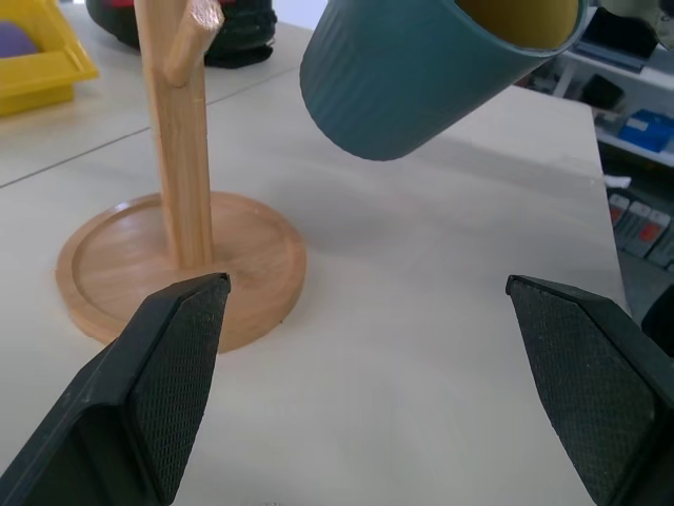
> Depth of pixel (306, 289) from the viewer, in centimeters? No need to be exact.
That's 24 centimeters.
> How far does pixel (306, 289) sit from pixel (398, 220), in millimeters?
They're about 103 millimeters apart.
